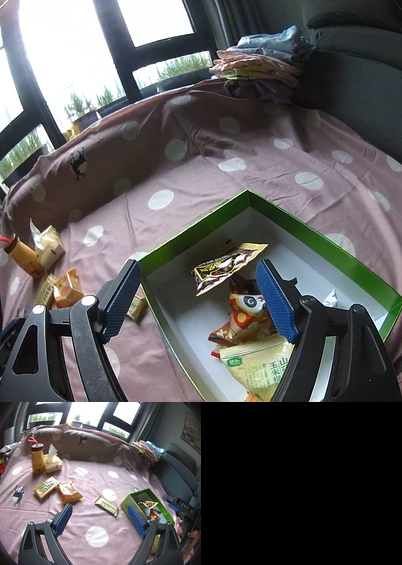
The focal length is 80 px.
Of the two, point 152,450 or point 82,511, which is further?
point 152,450

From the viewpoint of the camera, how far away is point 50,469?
1.008 feet

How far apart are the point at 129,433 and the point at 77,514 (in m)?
1.62

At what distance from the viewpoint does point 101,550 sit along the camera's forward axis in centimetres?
15.8

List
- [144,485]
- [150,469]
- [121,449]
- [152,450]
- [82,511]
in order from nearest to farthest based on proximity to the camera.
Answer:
1. [82,511]
2. [144,485]
3. [121,449]
4. [152,450]
5. [150,469]

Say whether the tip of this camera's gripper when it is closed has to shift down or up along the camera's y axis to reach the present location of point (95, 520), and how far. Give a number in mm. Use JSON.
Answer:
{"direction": "down", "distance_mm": 85}

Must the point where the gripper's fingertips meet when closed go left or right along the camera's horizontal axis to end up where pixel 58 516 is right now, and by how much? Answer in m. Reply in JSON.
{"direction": "left", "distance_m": 0.052}

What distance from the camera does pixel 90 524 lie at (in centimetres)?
21.7

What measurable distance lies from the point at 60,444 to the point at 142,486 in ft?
2.15

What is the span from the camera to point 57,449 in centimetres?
42.5

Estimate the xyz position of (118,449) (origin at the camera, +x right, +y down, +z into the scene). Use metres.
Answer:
(0.152, -0.296, 0.601)

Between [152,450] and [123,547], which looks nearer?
[123,547]

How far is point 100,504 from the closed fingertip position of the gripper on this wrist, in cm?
15.4

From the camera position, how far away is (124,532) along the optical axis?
220mm

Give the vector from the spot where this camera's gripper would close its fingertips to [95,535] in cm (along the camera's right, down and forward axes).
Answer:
(-1.4, 11.9, 6.2)

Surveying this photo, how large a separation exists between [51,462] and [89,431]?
0.42 meters

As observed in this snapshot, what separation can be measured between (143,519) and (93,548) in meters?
0.17

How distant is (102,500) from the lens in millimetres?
295

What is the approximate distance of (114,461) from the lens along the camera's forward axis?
592mm

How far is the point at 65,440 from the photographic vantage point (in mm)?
425

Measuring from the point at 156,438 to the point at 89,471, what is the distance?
1.46m

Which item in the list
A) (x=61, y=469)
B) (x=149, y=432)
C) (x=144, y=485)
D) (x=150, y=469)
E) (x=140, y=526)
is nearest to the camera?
(x=140, y=526)

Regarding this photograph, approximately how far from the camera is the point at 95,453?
21.62 inches

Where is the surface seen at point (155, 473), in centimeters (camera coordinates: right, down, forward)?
(63.4, -12.2, 73.0)

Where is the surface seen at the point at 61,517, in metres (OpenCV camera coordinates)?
(-0.046, 0.040, 0.076)

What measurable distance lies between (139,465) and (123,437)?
0.94 m

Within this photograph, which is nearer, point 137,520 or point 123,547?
point 137,520
